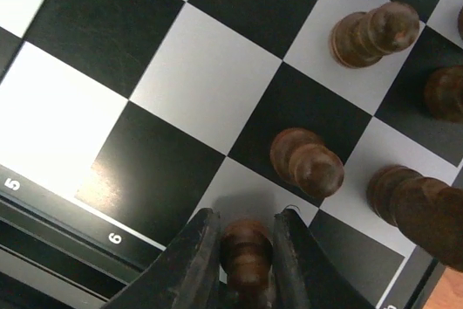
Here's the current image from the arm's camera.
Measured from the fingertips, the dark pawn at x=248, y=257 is 0.011 meters away.
